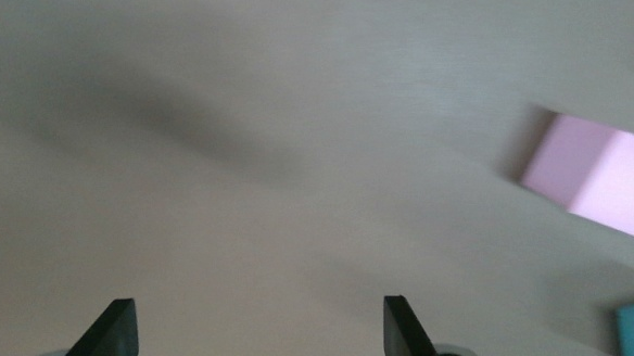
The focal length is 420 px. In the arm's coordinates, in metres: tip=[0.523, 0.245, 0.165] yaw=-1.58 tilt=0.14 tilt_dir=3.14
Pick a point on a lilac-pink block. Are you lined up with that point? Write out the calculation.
Lilac-pink block: at (582, 164)
Spot straight below the gripper: (272, 171)
Offset right in the image ≈ 0.216 m
Offset up in the image ≈ 0.013 m
Image right, in the arm's axes = (cos(yaw), sin(yaw)) = (cos(-1.58), sin(-1.58)) = (-0.009, -1.000)
Image up, in the arm's axes = (-sin(yaw), cos(yaw)) = (1.000, -0.009)
Move = offset right × image right + offset up × image up = 0.216 × (-0.009, -1.000) + 0.013 × (1.000, -0.009) = (0.011, -0.216) m
Goal = tip + move = (0.523, 0.245) + (0.011, -0.216) = (0.534, 0.029) m
Distance to move = √(0.011² + (-0.216)²) = 0.216 m
Lined up (within 0.02 m)? 0.216 ≥ 0.02, so no
